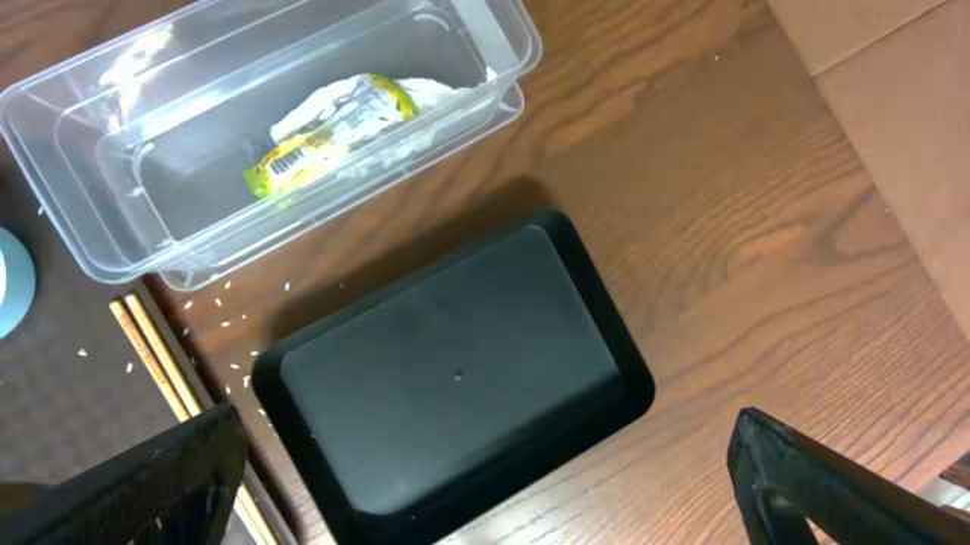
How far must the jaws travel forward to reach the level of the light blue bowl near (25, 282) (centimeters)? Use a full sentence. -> Depth-wise, along the approach, the light blue bowl near (25, 282) lies in front of the fingers by 23.4 cm.
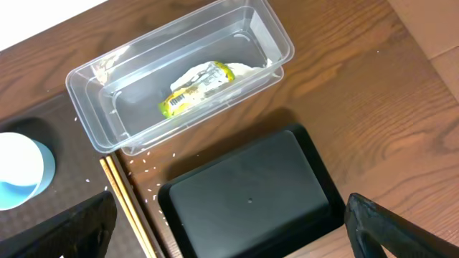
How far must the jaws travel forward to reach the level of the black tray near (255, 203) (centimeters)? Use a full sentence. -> Depth-wise, along the approach, the black tray near (255, 203) lies in front of the fingers by 24.3 cm.
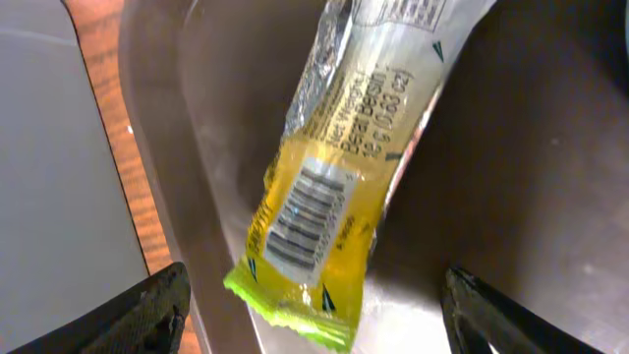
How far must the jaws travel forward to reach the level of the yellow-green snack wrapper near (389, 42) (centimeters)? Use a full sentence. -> Depth-wise, along the approach, the yellow-green snack wrapper near (389, 42) lies in front of the fingers by 1.0 cm.
